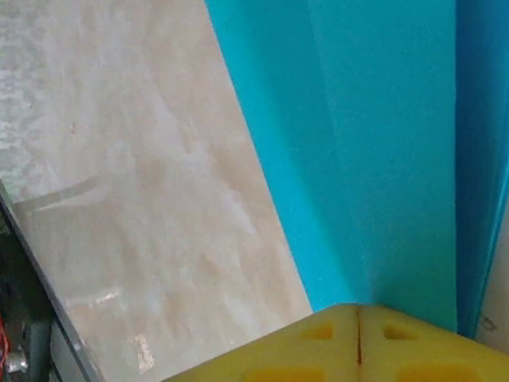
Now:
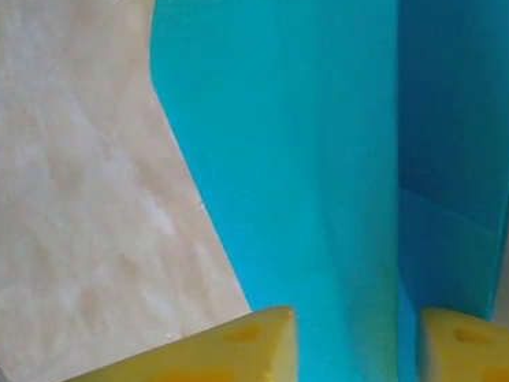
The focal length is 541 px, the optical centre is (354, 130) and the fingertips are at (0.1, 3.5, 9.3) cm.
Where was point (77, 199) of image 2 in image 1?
[160, 195]
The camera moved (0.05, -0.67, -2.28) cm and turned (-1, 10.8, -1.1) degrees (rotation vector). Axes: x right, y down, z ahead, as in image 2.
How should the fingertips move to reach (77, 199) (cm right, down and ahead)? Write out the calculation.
Match in image 1: (160, 195)
Lens distortion: small
Without the rotation = (160, 195) rotated by (1, -10.8, 1.1) degrees = (34, 186)
Disparity in x = 34 - 77 = -43 px
Pixels from centre = 34 - 354 = -320 px
Depth = (focal length × move right - pixels from centre × move ahead) / disparity = (541 × 0.05 - (-320) × (-2.28)) / (-43) = (27.05 - 729.6) / (-43) = -702.55 / (-43) = 16.3 cm
Right of the camera = (x - centre x) × depth / focal length = (77 - 354) × 16.3 / 541 = -8.3 cm
Down from the camera = (y - centre y) × depth / focal length = (199 - 130) × 16.3 / 541 = 2.1 cm
Offset = (right, down, depth) - fingertips = (-8.3, 2.1, 16.3) - (0.1, 3.5, 9.3) = (-8.4, -1.4, 7.0) cm
Is that point where the fingertips would close? no
